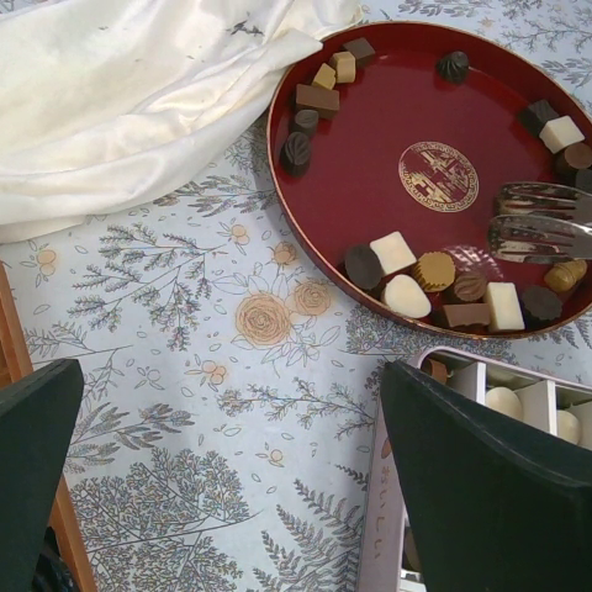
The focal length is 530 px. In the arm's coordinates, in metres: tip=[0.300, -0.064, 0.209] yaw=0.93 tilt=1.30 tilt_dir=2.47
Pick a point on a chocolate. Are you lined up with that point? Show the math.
Chocolate: pixel (365, 274)
Spot straight below the gripper: (195, 463)
Gap right in the picture ≈ 0.114 m
Gap up in the picture ≈ 0.128 m
Picture right, in the arm's axes = (cos(yaw), sin(yaw)) = (cos(0.93), sin(0.93)) = (0.598, 0.802)
Picture up, in the arm's axes = (-sin(yaw), cos(yaw)) = (-0.802, 0.598)
Move = gap right × picture right + gap up × picture up = 0.114 × (0.598, 0.802) + 0.128 × (-0.802, 0.598) = (-0.034, 0.168) m
Target = tip + move = (0.300, -0.064) + (-0.034, 0.168) = (0.266, 0.104) m
Length of the move = √((-0.034)² + 0.168²) = 0.171 m
Lined up (within 0.02 m)? 0.171 ≥ 0.02, so no
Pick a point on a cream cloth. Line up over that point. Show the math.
Cream cloth: pixel (31, 122)
Spot straight below the gripper: (195, 463)
Gap right in the picture ≈ -0.125 m
Gap up in the picture ≈ 0.223 m
Picture right, in the arm's axes = (cos(yaw), sin(yaw)) = (cos(0.93), sin(0.93)) = (0.598, 0.802)
Picture up, in the arm's axes = (-sin(yaw), cos(yaw)) = (-0.802, 0.598)
Move = gap right × picture right + gap up × picture up = -0.125 × (0.598, 0.802) + 0.223 × (-0.802, 0.598) = (-0.254, 0.033) m
Target = tip + move = (0.300, -0.064) + (-0.254, 0.033) = (0.046, -0.031) m
Length of the move = √((-0.254)² + 0.033²) = 0.256 m
Lined up before moving (within 0.02 m)? 0.256 ≥ 0.02, so no
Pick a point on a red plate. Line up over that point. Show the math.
Red plate: pixel (412, 120)
Spot straight below the gripper: (195, 463)
Gap right in the picture ≈ 0.176 m
Gap up in the picture ≈ 0.289 m
Picture right, in the arm's axes = (cos(yaw), sin(yaw)) = (cos(0.93), sin(0.93)) = (0.598, 0.802)
Picture up, in the arm's axes = (-sin(yaw), cos(yaw)) = (-0.802, 0.598)
Move = gap right × picture right + gap up × picture up = 0.176 × (0.598, 0.802) + 0.289 × (-0.802, 0.598) = (-0.127, 0.314) m
Target = tip + move = (0.300, -0.064) + (-0.127, 0.314) = (0.173, 0.250) m
Length of the move = √((-0.127)² + 0.314²) = 0.339 m
Lined up before moving (within 0.02 m)? 0.339 ≥ 0.02, so no
